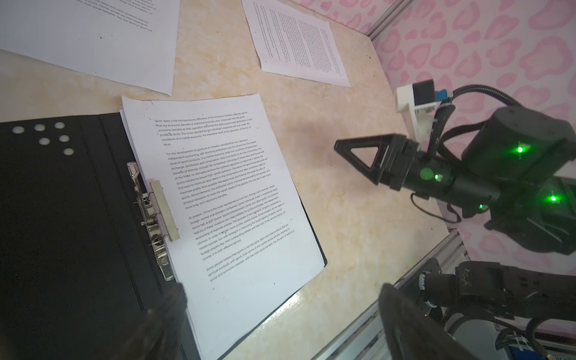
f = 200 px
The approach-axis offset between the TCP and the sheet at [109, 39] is 27 cm.
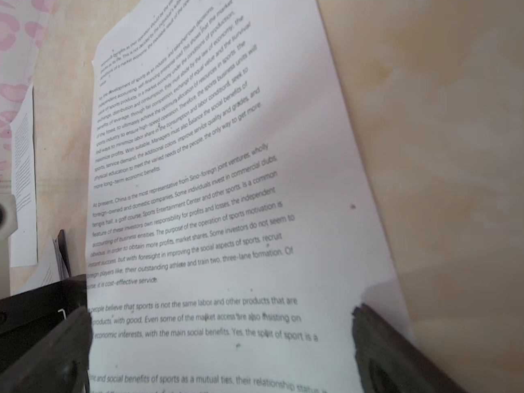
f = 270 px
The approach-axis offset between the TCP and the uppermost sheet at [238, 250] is 4 cm.
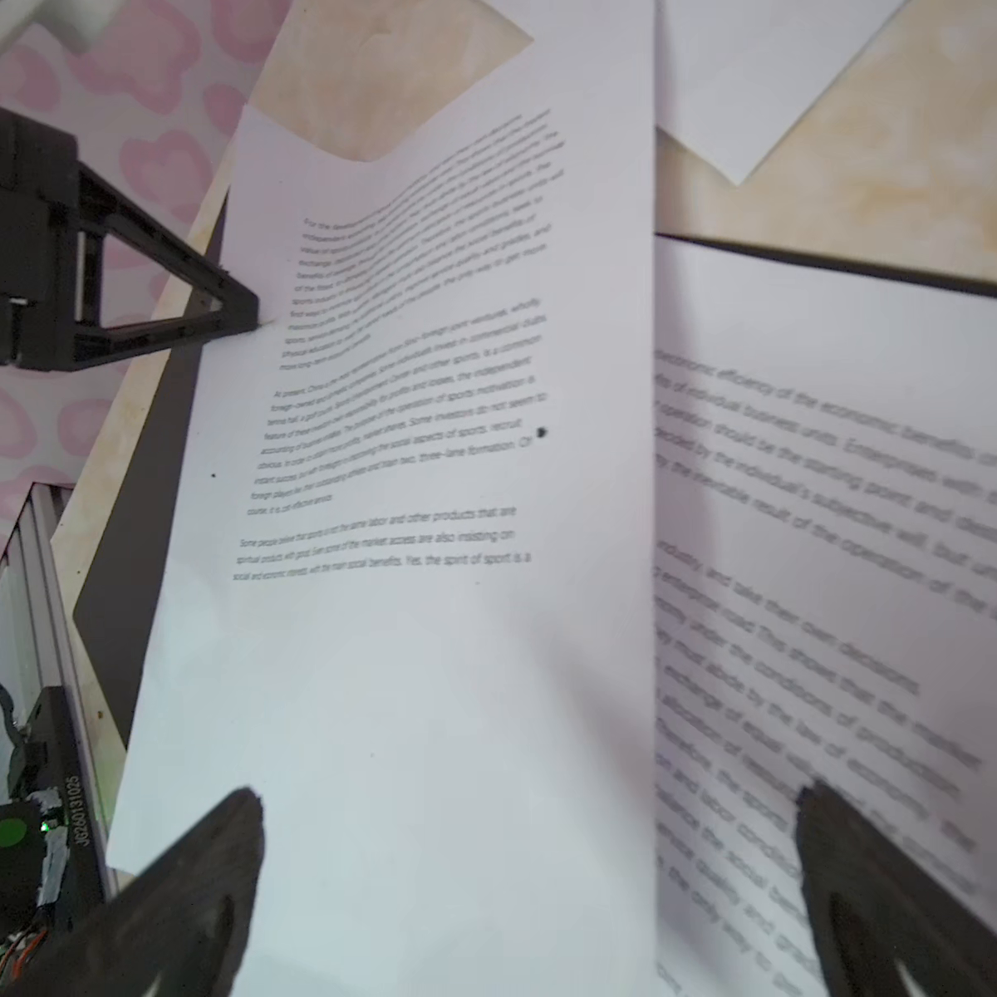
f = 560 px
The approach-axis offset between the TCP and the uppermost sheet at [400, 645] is 8 cm.
